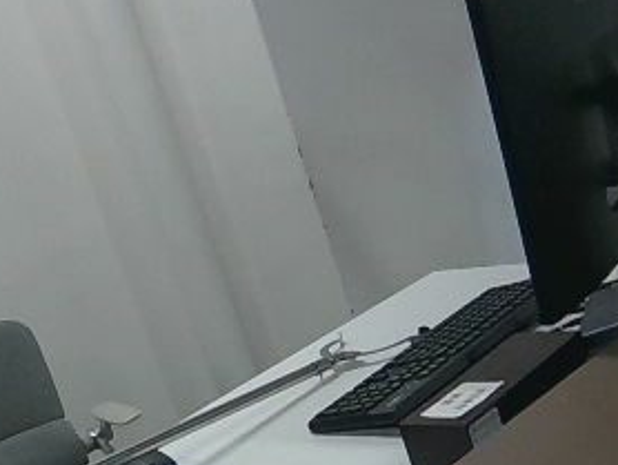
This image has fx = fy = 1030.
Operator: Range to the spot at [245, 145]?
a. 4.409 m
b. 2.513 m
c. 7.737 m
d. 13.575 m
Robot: b
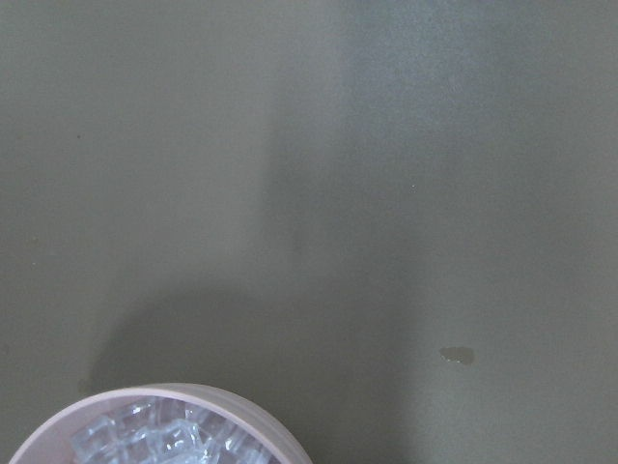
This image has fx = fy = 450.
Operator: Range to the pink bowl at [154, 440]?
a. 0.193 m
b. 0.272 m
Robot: b
